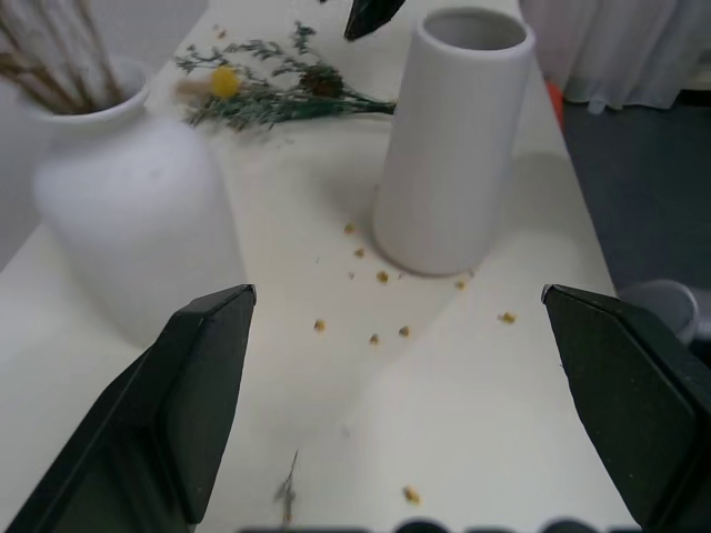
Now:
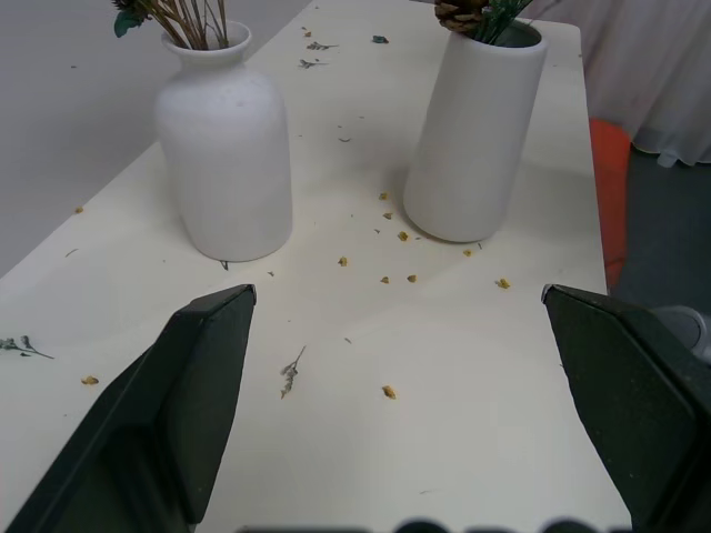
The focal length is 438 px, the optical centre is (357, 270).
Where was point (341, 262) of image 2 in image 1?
[318, 327]
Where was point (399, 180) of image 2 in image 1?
[362, 203]
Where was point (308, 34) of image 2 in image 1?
[222, 35]
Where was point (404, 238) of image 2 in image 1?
[385, 278]
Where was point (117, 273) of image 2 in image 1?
[36, 397]
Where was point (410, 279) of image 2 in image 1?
[402, 332]
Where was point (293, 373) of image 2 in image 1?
[290, 493]
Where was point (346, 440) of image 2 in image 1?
out of view
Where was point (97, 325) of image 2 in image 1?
[18, 482]
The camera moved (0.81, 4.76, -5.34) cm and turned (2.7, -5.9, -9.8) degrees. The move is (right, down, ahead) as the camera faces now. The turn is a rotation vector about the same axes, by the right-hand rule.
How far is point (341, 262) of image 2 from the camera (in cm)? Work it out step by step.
Same point in image 1: (318, 327)
Lens distortion: small
With the camera's turn undone = (318, 327) rotated by (-2.7, 5.9, 9.8) degrees = (352, 344)
Parallax in y = 344 - 262 = 82 px
Pixels from centre = 344 - 270 = 74 px
Depth = (focal length * move down - pixels from centre * move ahead) / parallax = (438 * 4.76 - 74 * (-5.34)) / 82 = (2084.88 - (-395.16)) / 82 = 2480.04 / 82 = 30.2 cm
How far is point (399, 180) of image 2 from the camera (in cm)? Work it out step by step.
Same point in image 1: (362, 203)
Lens distortion: small
With the camera's turn undone = (362, 203) rotated by (-2.7, 5.9, 9.8) degrees = (417, 229)
Parallax in y = 229 - 180 = 49 px
Pixels from centre = 229 - 270 = -41 px
Depth = (focal length * move down - pixels from centre * move ahead) / parallax = (438 * 4.76 - (-41) * (-5.34)) / 49 = (2084.88 - 218.94) / 49 = 1865.94 / 49 = 38.1 cm
